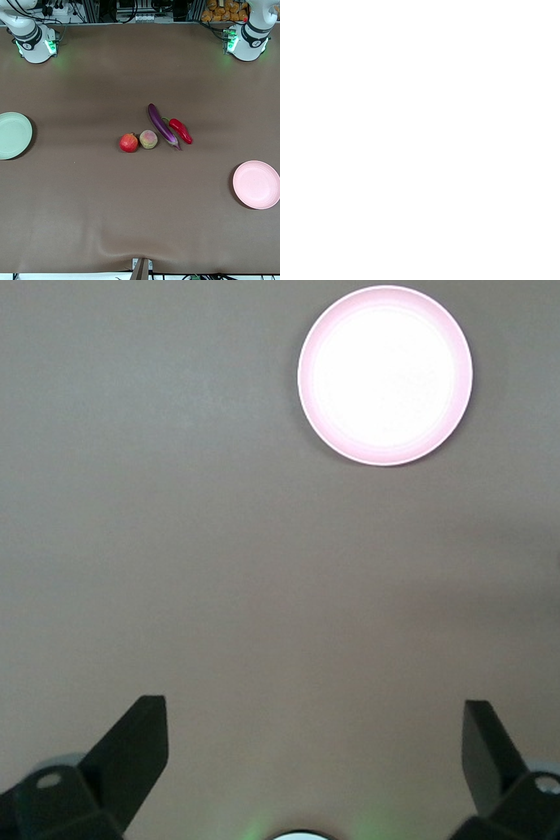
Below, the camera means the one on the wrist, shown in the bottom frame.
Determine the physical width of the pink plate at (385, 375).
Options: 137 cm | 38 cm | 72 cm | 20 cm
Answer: 20 cm
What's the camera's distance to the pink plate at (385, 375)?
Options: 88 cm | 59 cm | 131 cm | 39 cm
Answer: 59 cm
